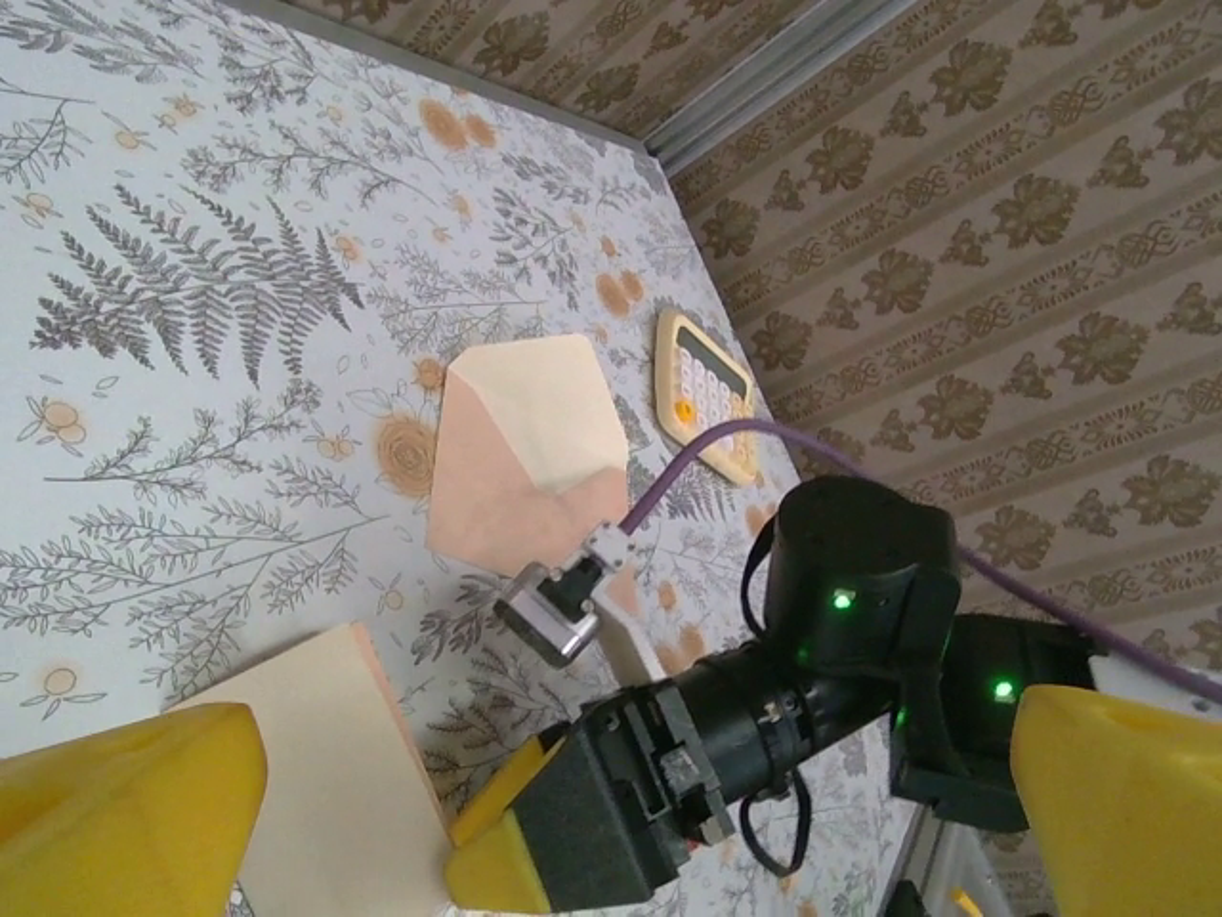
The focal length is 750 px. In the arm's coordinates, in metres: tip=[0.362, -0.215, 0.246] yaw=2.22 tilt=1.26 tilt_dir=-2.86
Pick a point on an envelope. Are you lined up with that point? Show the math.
Envelope: pixel (531, 444)
Going straight down, the gripper lands at: (48, 893)
Error right in the image ≈ 0.163 m
Error up in the image ≈ 0.256 m
Image right, in the arm's axes = (cos(yaw), sin(yaw)) = (cos(2.22), sin(2.22)) = (-0.605, 0.797)
Image up, in the arm's axes = (-sin(yaw), cos(yaw)) = (-0.797, -0.605)
Move = error right × image right + error up × image up = 0.163 × (-0.605, 0.797) + 0.256 × (-0.797, -0.605) = (-0.303, -0.025) m
Target = tip + move = (0.362, -0.215) + (-0.303, -0.025) = (0.059, -0.240) m
Length of the move = √((-0.303)² + (-0.025)²) = 0.304 m
Lined up (within 0.02 m)? 0.304 ≥ 0.02, so no
